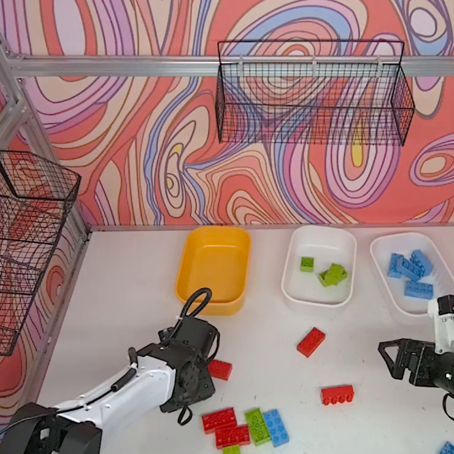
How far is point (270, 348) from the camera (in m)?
1.13
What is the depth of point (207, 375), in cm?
83.1
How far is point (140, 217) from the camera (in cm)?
126.3
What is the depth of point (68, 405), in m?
0.48
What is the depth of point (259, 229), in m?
1.27
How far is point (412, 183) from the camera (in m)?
1.20
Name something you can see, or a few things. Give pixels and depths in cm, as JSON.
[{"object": "small green lego brick", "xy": [337, 273], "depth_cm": 108.9}, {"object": "blue lego brick", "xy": [415, 269], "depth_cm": 111.6}, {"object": "blue lego brick", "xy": [416, 290], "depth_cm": 108.5}, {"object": "blue lego brick", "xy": [398, 265], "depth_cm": 111.4}, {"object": "blue lego brick cluster", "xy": [275, 421], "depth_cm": 87.5}, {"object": "red lego brick", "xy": [308, 346], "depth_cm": 99.0}]
